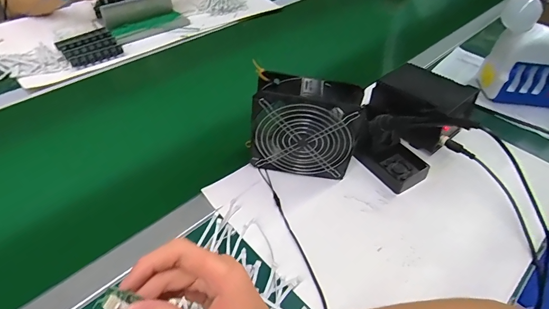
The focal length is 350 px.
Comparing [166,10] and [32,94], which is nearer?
[32,94]

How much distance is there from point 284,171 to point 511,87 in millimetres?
461

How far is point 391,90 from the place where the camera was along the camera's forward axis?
0.605 m

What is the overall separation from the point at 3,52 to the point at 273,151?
2.120 feet

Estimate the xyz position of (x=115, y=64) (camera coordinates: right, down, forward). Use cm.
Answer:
(-34.5, -19.4, 76.3)

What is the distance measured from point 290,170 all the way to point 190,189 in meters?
0.684

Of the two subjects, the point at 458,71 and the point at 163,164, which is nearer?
the point at 458,71

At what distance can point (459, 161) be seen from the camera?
1.844 ft

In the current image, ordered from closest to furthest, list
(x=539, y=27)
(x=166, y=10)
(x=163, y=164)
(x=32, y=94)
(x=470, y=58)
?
1. (x=539, y=27)
2. (x=32, y=94)
3. (x=470, y=58)
4. (x=166, y=10)
5. (x=163, y=164)

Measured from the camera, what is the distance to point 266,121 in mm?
480

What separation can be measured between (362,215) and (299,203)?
0.093 metres

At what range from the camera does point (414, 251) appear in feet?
1.539

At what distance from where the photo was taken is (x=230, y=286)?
242 millimetres

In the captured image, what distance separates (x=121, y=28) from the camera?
815 millimetres

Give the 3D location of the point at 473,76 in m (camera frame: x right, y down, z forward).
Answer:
(0.454, -0.178, 0.797)

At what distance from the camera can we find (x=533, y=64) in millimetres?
612

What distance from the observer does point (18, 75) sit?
0.702 m

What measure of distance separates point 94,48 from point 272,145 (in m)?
0.492

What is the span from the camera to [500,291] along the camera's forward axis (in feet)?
1.434

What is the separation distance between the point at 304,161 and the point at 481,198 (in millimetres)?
270

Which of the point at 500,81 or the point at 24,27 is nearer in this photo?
the point at 500,81

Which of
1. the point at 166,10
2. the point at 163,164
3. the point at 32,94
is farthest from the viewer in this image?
the point at 163,164

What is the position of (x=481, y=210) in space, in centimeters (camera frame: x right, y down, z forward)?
(30.4, 8.2, 51.3)
